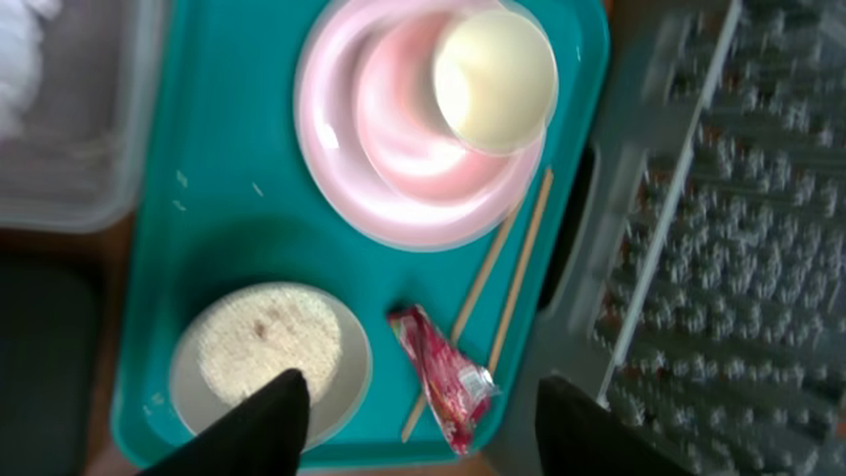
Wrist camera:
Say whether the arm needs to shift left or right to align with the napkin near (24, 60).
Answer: Left.
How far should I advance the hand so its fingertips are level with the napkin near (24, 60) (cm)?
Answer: 16.8 cm.
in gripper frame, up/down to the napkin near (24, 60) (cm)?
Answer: Up 5.9 cm.
